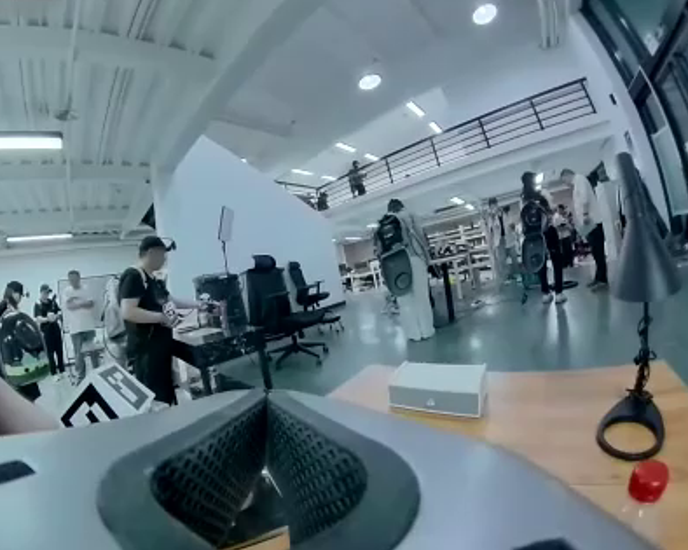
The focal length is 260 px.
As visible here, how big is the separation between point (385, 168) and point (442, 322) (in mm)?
3988

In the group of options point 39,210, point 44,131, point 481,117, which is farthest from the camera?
point 481,117

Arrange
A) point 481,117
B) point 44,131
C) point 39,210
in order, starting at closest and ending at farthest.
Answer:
point 44,131 < point 39,210 < point 481,117

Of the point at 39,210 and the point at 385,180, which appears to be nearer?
the point at 39,210

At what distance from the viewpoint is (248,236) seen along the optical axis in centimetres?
348.4

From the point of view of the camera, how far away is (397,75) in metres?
3.449

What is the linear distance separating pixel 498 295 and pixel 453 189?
9.962ft

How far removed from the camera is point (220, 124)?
3025 mm

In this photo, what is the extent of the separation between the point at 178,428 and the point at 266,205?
4.115 m

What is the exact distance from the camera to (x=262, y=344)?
5.676 feet

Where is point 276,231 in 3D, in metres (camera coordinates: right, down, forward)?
(-1.028, -0.685, 3.964)

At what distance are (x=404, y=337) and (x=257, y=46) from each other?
2.894 metres

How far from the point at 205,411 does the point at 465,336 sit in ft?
9.367

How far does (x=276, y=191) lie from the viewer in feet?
13.387

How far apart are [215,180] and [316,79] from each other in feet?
6.364

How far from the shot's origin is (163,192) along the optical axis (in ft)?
8.200

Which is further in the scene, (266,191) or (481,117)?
(481,117)

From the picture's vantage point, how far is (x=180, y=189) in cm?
269.0

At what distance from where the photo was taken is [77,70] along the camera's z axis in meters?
0.972

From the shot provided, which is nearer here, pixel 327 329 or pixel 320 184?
pixel 327 329

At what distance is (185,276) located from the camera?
105.07 inches

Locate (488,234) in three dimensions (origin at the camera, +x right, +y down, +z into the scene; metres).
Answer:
(2.837, -0.753, 5.068)

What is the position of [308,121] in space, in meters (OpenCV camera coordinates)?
(-0.485, -2.487, 3.879)
